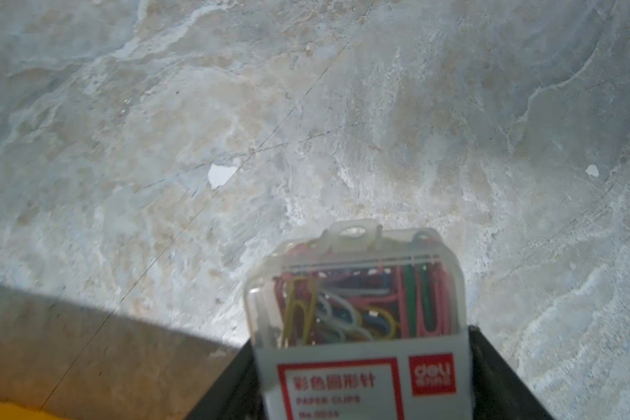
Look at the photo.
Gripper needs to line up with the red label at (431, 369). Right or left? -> Right.
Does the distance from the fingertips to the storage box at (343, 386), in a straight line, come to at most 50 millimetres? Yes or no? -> Yes.
